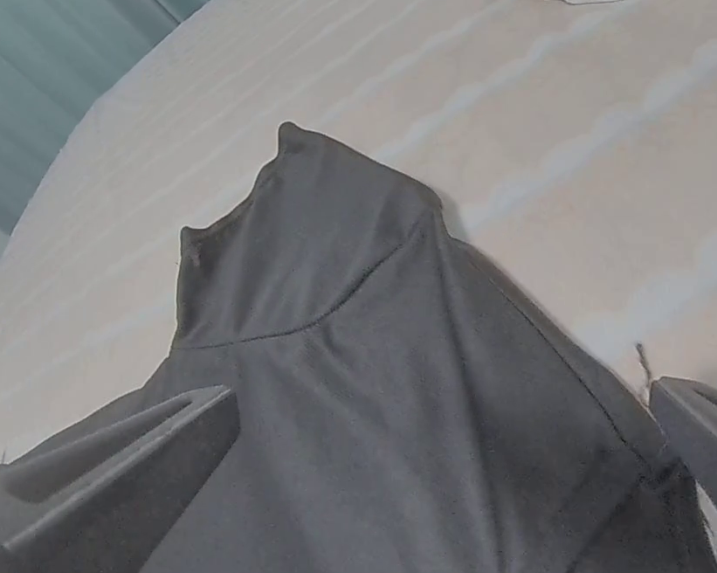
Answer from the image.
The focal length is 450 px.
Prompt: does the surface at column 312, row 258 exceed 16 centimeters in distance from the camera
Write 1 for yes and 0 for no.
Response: 1

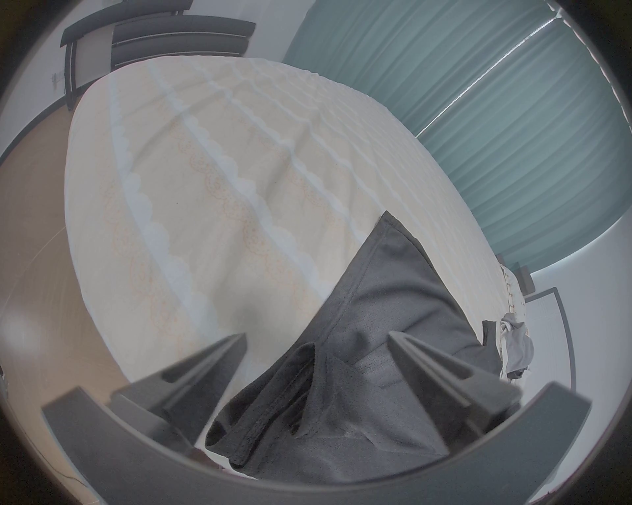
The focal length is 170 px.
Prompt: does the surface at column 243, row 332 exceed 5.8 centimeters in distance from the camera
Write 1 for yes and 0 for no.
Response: 1

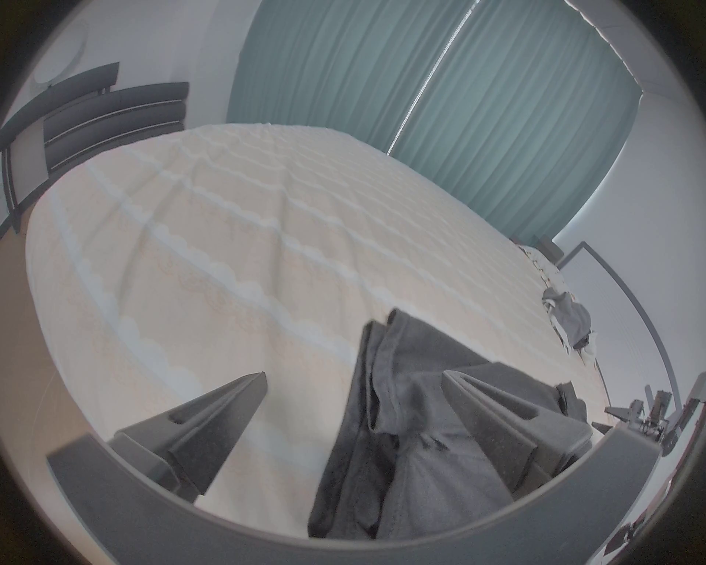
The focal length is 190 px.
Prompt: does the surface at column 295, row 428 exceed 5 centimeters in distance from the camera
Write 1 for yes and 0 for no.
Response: 1

